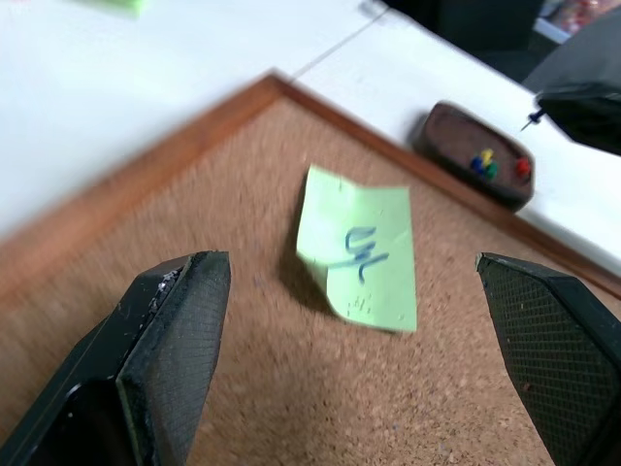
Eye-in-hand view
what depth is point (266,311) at 5.3 inches.
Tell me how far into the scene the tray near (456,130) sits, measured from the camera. 11.1 inches.
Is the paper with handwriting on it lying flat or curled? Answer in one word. Curled
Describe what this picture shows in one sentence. A gripper's two dark fingers are over a wood-framed cork board with a light green sticky note on it, and a small brown tray of colourful push pins sits near the board's edge on a white surface.
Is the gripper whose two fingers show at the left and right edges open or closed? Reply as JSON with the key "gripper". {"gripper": "open"}
